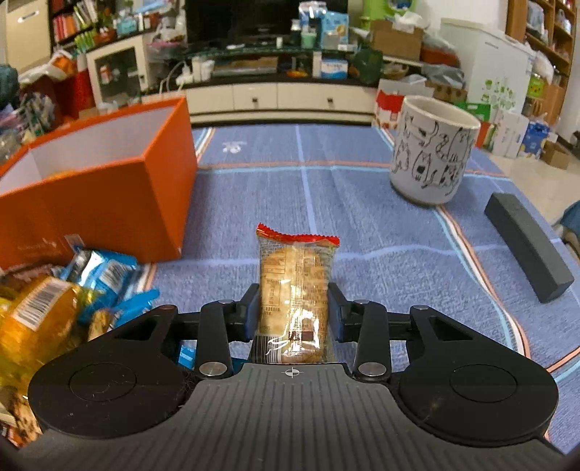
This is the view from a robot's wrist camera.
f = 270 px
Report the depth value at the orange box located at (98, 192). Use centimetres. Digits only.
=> 15.9
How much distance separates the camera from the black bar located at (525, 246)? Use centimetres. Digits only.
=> 21.6
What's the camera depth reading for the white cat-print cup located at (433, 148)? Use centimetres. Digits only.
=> 23.6
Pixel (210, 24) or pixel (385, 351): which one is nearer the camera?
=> pixel (385, 351)
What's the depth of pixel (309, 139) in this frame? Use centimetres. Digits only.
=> 41.3
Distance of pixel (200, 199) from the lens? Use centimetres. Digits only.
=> 29.2
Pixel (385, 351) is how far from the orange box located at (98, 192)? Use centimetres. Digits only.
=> 20.3
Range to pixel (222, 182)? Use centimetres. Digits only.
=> 31.7
